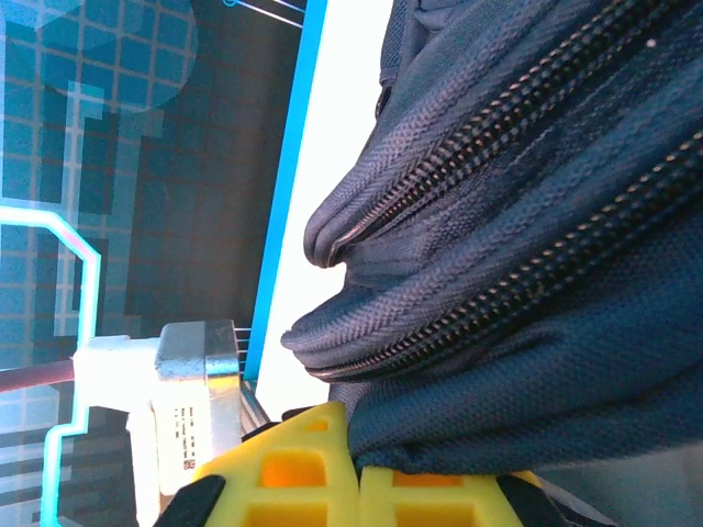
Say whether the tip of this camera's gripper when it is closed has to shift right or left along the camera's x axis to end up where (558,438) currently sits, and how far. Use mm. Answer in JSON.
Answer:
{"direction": "right", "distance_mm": 28}

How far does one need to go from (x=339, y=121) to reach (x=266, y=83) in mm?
173

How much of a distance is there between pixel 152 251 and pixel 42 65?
0.228 meters

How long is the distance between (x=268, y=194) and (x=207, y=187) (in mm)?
86

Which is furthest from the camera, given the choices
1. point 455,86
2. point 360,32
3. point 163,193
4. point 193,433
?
point 163,193

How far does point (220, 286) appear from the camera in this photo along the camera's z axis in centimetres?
61.3

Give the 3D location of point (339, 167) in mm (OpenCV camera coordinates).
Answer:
(-14, -104, 446)

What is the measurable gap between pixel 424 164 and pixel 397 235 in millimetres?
14

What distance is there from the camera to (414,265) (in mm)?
74

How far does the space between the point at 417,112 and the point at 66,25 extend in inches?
20.93

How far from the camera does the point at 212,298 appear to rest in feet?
2.010

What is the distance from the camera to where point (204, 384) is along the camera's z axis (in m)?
0.124

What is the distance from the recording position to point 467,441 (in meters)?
0.065

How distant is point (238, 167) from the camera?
1.893 ft

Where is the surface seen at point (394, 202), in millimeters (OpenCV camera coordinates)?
(7, -11, 75)

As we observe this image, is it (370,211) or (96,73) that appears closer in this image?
(370,211)

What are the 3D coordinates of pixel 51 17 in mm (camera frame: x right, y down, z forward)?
(-307, -255, 433)

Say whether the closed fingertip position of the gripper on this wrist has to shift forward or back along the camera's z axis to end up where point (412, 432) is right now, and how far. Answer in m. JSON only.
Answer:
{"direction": "back", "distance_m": 0.027}

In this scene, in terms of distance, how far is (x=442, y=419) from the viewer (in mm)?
64

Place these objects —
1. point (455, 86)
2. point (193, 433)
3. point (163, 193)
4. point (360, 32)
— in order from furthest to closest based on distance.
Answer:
1. point (163, 193)
2. point (360, 32)
3. point (193, 433)
4. point (455, 86)

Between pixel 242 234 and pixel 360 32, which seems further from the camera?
pixel 242 234

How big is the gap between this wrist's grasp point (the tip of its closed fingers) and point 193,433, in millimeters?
61

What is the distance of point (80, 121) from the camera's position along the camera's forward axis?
471mm

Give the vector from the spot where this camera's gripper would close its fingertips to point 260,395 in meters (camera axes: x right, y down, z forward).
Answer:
(-0.127, 0.140, 0.494)

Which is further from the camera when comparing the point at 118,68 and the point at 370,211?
the point at 118,68

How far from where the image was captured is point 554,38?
59mm

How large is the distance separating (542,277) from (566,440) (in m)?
0.023
